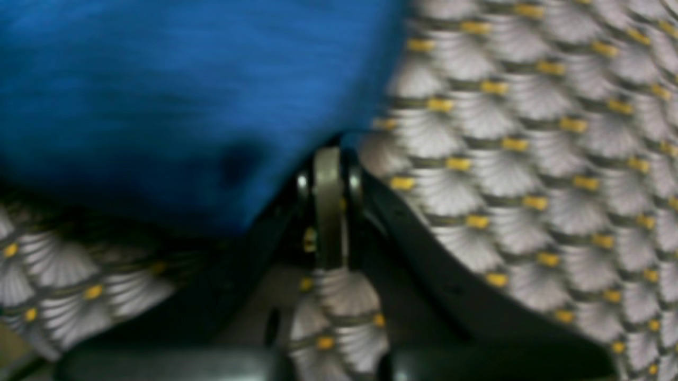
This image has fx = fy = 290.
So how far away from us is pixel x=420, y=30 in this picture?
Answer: 126 mm
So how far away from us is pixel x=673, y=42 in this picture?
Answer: 134 mm
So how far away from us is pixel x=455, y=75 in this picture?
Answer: 128 mm
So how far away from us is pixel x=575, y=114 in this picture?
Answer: 132 mm
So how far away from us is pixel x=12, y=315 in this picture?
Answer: 116 mm
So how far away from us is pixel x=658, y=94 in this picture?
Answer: 134 mm
